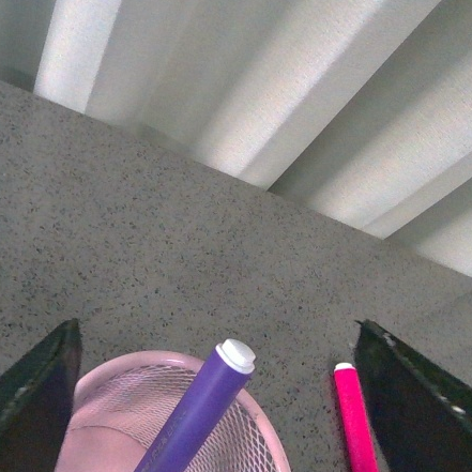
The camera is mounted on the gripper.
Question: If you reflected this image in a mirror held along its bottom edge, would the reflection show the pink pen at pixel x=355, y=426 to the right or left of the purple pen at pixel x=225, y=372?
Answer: right

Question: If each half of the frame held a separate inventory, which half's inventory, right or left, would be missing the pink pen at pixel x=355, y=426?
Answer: left

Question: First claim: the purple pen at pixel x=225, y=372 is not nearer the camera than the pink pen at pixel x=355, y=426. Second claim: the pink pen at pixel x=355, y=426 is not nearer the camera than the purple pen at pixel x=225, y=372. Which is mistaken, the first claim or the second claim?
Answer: the first claim

